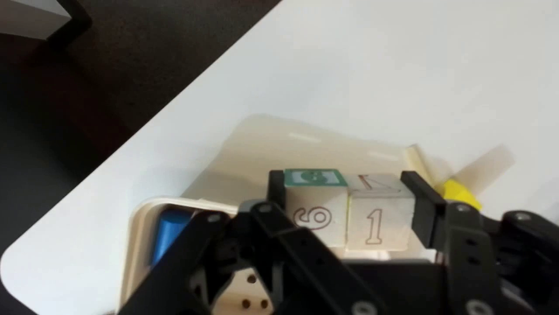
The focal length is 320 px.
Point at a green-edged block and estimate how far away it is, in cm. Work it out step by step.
Pixel: (299, 176)
Edges: (284, 177), (343, 177)
Size in the image = 343 - 284 = 59 px
Physical size ≈ 2.8 cm
Depth = focal length * physical size / size in the image = 320 * 2.8 / 59 = 15.2 cm
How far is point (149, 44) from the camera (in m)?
1.025
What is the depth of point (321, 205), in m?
0.146
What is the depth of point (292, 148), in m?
0.315
